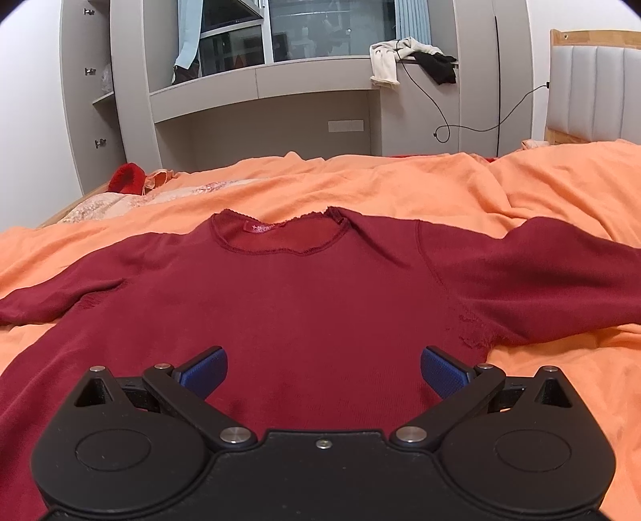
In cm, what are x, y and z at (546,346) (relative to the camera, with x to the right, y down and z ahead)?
(17.7, 5.4, 19.3)

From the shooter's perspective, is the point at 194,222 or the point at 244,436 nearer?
the point at 244,436

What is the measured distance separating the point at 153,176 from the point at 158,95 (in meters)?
0.741

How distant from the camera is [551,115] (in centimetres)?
90.2

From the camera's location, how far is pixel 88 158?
1.366 m

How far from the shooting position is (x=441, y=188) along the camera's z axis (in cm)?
43.6

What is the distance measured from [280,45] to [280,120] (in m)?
0.680

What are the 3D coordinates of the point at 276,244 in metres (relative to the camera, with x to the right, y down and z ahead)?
(-0.056, -0.038, 0.317)

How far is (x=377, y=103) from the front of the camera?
1.463 m

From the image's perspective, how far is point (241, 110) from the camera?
182.6 cm

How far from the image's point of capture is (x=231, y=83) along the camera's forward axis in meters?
1.302

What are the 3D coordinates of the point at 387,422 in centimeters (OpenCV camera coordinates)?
(3.5, 8.3, 16.0)

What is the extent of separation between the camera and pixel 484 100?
1297 millimetres

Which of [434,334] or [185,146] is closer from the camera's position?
[434,334]

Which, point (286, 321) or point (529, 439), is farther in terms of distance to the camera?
point (286, 321)

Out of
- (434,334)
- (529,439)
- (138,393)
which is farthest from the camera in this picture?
(434,334)

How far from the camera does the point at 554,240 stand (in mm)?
217

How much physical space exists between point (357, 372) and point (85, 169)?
2.107 m

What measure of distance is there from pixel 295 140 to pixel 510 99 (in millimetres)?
1458

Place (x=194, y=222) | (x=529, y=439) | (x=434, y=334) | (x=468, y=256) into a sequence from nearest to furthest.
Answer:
(x=529, y=439) → (x=434, y=334) → (x=468, y=256) → (x=194, y=222)

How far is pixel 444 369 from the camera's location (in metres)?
0.114

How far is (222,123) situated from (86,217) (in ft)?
5.021

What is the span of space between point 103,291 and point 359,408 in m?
0.309
